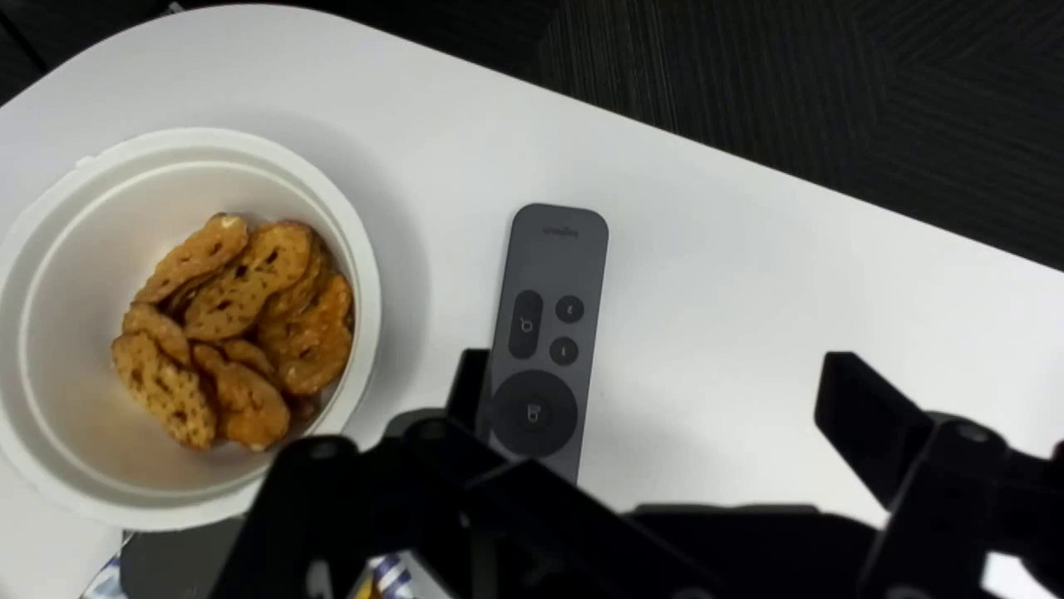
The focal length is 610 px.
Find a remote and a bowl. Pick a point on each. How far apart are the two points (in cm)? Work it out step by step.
Remote: at (553, 267), depth ≈ 28.5 cm
Bowl: at (91, 249), depth ≈ 25.7 cm
Offset across the image ≈ 19.5 cm
Depth offset = 28.5 - 25.7 = 2.8 cm
Distance = √(offset across the image² + depth offset²) = √(19.5² + 2.8²) = 19.7 cm
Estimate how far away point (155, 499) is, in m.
0.225
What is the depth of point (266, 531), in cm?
8.9
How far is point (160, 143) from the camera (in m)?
0.245
